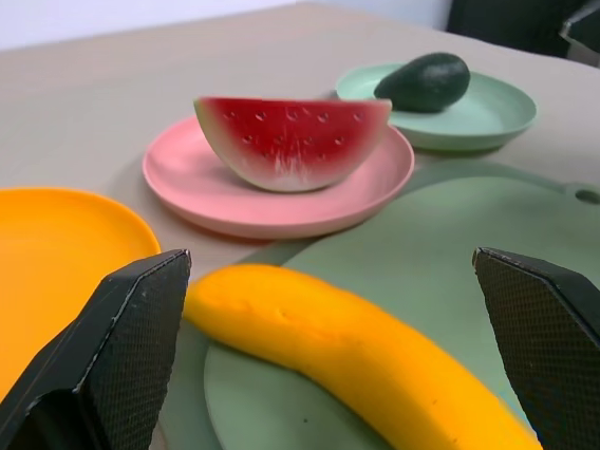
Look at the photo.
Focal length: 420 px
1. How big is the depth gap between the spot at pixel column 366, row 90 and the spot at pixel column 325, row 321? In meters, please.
0.269m
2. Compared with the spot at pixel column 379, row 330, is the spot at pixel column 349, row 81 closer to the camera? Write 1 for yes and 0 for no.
0
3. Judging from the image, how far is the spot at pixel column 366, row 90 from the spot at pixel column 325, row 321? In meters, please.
0.328m
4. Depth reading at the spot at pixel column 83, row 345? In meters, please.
0.060m
